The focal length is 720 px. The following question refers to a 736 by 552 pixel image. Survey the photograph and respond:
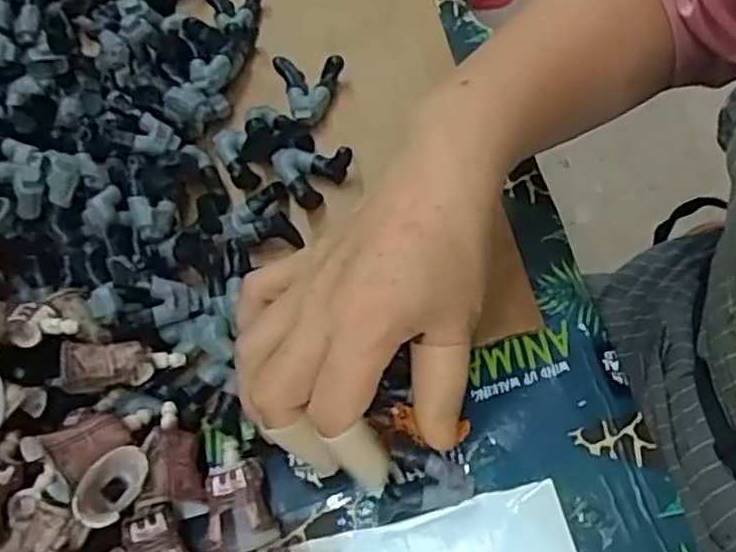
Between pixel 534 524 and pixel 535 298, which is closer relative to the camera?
pixel 534 524

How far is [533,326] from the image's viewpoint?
327 mm

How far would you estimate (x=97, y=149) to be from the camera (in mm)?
405

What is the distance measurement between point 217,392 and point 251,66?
20.3 centimetres

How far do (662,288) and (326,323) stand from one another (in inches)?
9.83

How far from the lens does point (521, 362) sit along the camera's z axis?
325mm

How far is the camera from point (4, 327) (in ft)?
1.102

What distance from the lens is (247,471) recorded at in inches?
12.24

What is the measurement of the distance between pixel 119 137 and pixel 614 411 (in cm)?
28.1

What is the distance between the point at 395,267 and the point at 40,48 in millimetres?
318

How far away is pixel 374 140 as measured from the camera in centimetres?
39.6

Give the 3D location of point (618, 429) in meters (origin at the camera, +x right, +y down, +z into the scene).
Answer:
(0.108, 0.066, 0.297)

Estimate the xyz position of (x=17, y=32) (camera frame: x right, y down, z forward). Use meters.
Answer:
(-0.204, -0.143, 0.470)

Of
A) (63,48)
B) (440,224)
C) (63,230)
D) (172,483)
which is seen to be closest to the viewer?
(440,224)

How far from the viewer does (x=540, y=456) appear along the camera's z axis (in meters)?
0.300

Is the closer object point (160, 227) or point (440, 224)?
point (440, 224)

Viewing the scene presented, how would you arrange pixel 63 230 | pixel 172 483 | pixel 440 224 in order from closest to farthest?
pixel 440 224 < pixel 172 483 < pixel 63 230

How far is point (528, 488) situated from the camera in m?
0.293

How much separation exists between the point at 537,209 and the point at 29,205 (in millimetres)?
246

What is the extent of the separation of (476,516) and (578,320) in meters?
0.102

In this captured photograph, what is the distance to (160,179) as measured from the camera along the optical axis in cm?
38.3

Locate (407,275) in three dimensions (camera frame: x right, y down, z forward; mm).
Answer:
(15, 0, 266)
